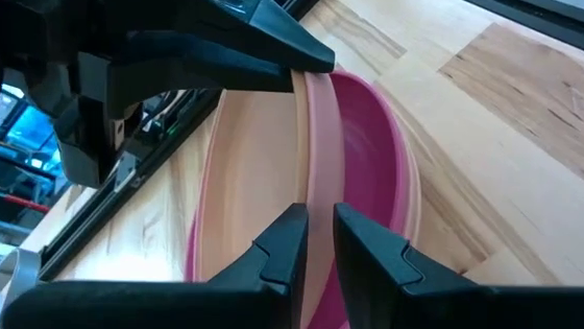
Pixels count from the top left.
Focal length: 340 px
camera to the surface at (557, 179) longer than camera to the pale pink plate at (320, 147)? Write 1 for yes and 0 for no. 1
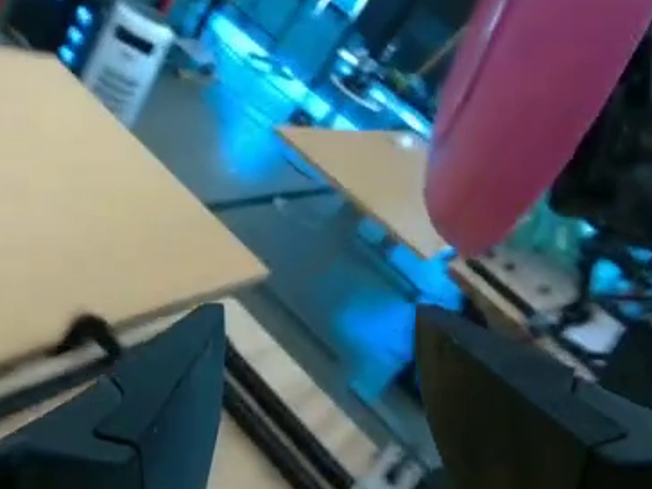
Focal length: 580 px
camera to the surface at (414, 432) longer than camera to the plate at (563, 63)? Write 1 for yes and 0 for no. 1
